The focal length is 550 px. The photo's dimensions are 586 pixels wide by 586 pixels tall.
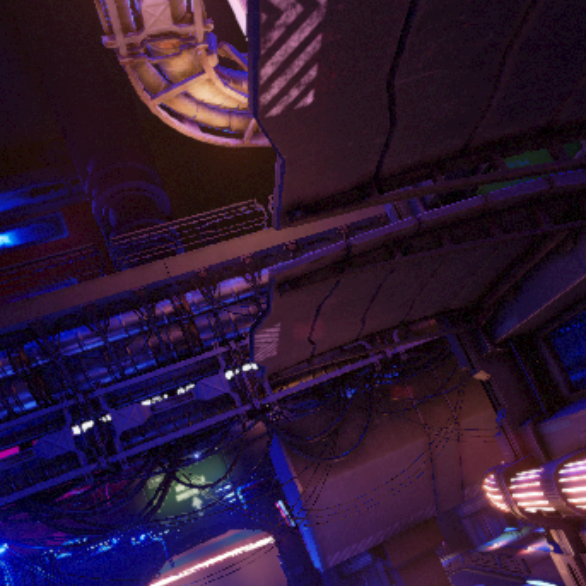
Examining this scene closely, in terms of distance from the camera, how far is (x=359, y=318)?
8.16 metres

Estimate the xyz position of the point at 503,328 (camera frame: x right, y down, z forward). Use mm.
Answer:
(3794, 667, 9387)

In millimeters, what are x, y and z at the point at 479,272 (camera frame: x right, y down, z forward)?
(2867, -281, 8131)

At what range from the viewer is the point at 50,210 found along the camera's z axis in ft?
232

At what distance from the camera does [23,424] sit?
18149 millimetres

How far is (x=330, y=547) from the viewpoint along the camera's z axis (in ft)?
72.4

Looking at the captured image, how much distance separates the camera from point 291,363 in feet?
29.1

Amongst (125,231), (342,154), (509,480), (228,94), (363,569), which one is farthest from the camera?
(125,231)

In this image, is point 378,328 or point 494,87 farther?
point 378,328

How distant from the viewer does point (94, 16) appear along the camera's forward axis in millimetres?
65417

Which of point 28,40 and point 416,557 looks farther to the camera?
point 28,40

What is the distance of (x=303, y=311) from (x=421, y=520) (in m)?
20.3

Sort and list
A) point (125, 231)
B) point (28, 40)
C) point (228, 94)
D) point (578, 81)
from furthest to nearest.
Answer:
1. point (28, 40)
2. point (125, 231)
3. point (228, 94)
4. point (578, 81)

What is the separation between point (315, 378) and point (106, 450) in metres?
7.03

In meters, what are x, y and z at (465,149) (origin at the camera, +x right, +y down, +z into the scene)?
(1.49, -1.19, 4.70)

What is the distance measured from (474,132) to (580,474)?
527cm

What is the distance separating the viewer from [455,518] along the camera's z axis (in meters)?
50.7

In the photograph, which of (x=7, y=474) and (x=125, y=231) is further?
(x=125, y=231)

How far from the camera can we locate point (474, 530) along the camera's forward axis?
47.4 meters

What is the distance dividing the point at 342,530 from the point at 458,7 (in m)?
22.2

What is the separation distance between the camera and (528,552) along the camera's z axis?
37.6 meters

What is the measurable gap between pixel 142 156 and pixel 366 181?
6795 centimetres

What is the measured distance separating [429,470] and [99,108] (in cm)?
5886
